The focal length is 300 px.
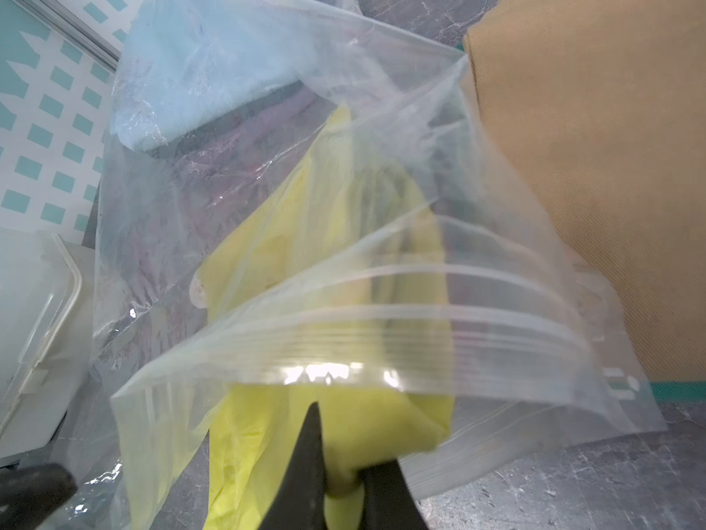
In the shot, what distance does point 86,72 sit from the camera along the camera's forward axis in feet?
1.893

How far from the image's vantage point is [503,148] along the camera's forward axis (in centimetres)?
19.6

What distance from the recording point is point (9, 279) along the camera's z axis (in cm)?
31.7

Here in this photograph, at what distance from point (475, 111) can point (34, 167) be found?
2.365 feet

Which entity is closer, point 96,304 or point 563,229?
point 563,229

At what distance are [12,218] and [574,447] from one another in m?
0.793

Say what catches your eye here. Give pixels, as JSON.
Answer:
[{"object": "yellow trousers", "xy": [339, 412]}, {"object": "vacuum bag", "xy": [430, 330]}]

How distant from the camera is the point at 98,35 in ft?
1.872

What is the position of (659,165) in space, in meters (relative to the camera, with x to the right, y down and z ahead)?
(0.169, -0.052, 0.168)

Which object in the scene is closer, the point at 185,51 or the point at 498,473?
the point at 498,473

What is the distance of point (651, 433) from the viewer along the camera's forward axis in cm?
19.3

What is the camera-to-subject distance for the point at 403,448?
7.1 centimetres

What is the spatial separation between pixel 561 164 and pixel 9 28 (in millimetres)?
838

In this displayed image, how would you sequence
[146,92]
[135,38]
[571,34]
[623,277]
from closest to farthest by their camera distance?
[623,277] → [571,34] → [146,92] → [135,38]

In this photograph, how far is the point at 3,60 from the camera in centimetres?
47.0

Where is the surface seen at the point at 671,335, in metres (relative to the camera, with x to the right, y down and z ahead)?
(0.161, 0.033, 0.156)

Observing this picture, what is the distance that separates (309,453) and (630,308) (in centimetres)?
18.4

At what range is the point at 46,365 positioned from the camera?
1.208ft
